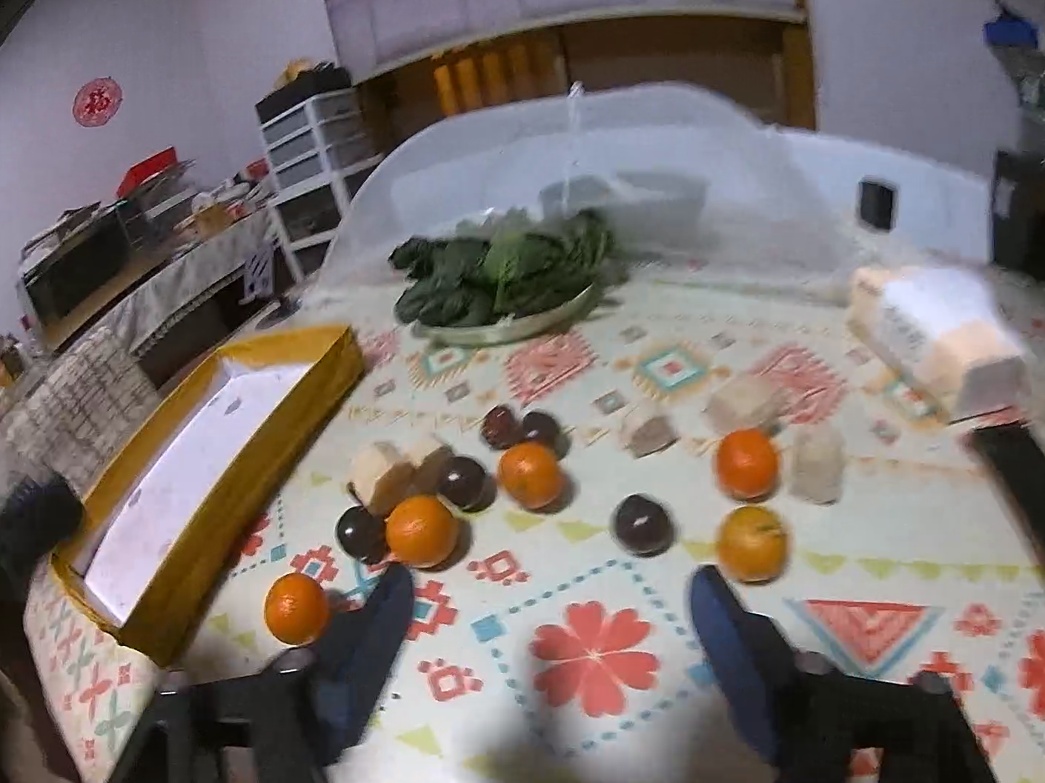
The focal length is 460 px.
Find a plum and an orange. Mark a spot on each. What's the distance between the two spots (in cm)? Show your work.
Plum: at (641, 523), depth ≈ 19.7 cm
Orange: at (296, 608), depth ≈ 18.0 cm
Offset in the image plane ≈ 16.4 cm
Depth offset = 19.7 − 18.0 = 1.7 cm
Total distance = √(offset in the image plane² + depth offset²) = √(16.4² + 1.7²) = 16.5 cm
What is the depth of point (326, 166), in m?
1.182
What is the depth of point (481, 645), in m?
0.187
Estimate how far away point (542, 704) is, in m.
0.163
